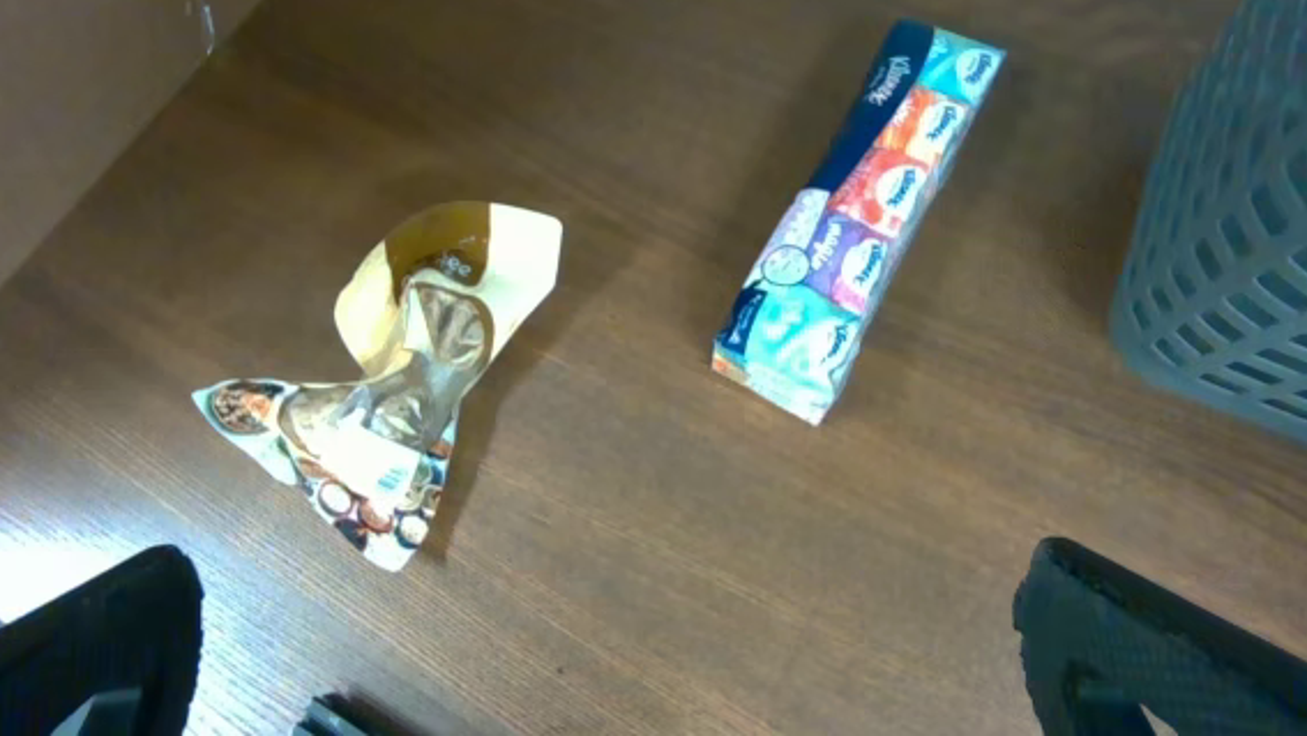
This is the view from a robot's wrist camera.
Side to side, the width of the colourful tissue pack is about 6.6 cm.
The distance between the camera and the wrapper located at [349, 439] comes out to 40.6 cm.
